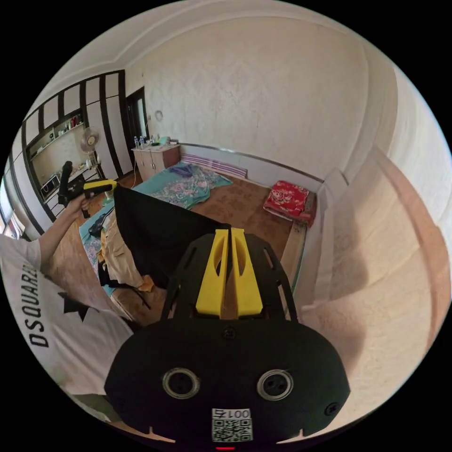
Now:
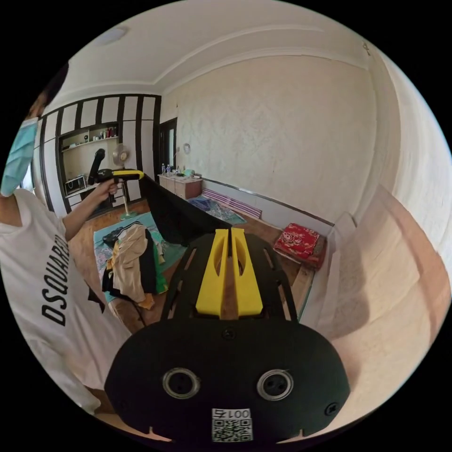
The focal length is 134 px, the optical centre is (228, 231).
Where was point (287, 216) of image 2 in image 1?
[274, 173]
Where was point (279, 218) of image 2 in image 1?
[267, 176]
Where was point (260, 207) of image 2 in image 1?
[245, 166]
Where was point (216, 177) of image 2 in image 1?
[194, 139]
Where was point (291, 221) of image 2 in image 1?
[279, 179]
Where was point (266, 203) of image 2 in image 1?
[251, 161]
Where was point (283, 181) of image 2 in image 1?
[268, 138]
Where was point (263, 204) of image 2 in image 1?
[248, 163]
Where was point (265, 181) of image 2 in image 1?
[249, 138]
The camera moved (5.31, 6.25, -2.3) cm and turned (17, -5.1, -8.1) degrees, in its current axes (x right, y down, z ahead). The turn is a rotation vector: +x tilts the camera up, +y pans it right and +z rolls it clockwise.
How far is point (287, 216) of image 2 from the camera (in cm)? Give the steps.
Match in image 1: (274, 173)
Lens distortion: too large to triangulate
Depth ≈ 286.6 cm
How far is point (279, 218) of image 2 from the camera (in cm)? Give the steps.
Match in image 1: (267, 176)
Lens distortion: too large to triangulate
Depth ≈ 300.9 cm
